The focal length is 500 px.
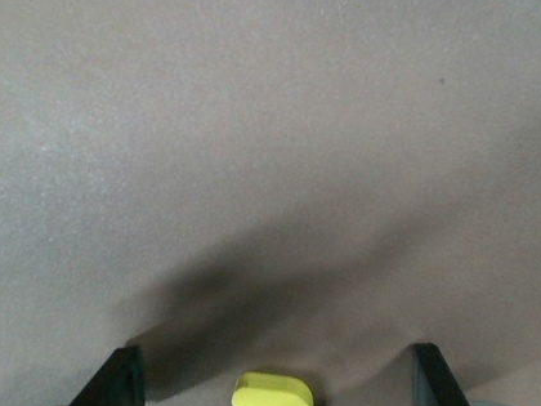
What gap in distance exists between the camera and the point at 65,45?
132 millimetres

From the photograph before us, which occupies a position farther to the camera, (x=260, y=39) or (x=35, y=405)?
(x=35, y=405)

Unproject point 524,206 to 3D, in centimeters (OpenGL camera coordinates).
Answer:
(6.9, -0.1, -13.1)

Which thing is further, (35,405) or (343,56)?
(35,405)

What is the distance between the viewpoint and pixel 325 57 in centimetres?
12.6

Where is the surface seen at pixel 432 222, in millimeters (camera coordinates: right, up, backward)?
(44, -5, -135)

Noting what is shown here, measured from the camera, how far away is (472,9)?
119 millimetres

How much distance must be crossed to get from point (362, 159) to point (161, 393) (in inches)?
3.71

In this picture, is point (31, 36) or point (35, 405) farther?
point (35, 405)

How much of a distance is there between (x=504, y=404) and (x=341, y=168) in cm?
8.8

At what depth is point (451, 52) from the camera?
122 millimetres

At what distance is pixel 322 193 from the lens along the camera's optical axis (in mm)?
136

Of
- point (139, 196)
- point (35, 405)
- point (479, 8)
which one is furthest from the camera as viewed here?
point (35, 405)

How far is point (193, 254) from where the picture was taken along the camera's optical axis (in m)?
0.14

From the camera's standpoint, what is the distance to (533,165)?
128 mm

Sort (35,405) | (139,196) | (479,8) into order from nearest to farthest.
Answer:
1. (479,8)
2. (139,196)
3. (35,405)

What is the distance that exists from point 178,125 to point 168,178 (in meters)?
0.01

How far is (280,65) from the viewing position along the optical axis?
128 mm

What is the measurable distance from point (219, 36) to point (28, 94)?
0.05 m

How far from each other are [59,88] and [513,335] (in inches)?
5.68

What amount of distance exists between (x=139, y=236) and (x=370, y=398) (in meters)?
0.08

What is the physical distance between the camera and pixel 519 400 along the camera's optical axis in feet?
0.48

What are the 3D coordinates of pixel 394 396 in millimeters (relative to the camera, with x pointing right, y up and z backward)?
(38, -58, -150)
